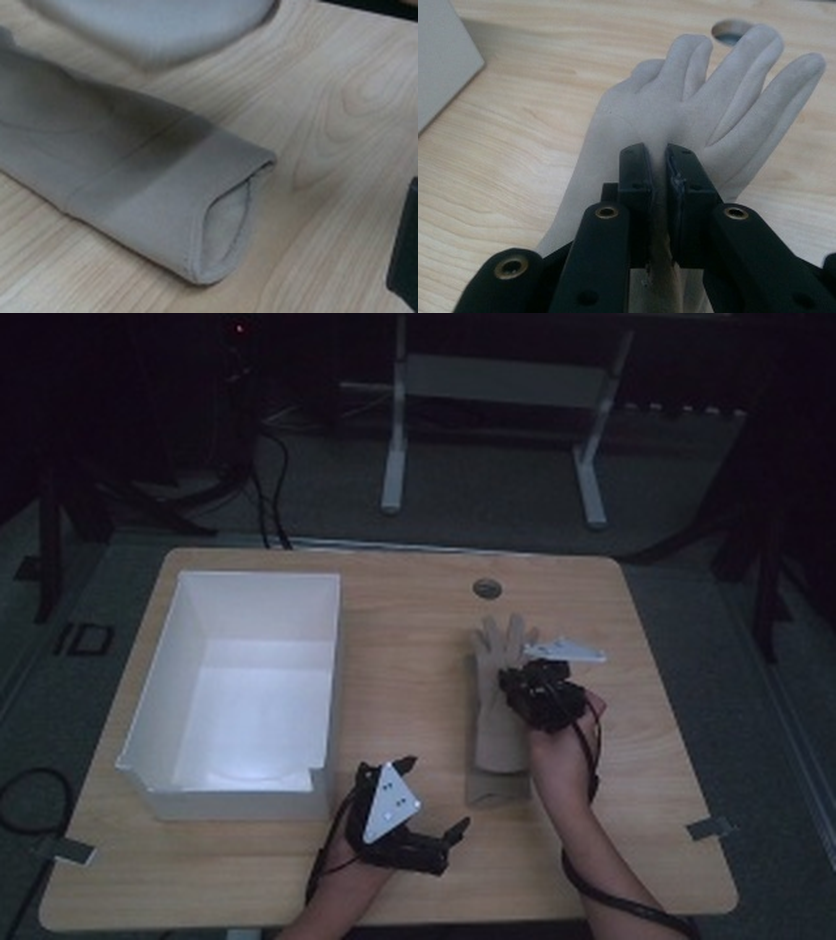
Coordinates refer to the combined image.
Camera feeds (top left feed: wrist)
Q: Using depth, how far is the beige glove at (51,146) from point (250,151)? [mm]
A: 91 mm
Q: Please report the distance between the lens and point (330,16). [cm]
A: 39.3 cm
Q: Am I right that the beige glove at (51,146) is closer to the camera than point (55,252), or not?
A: no
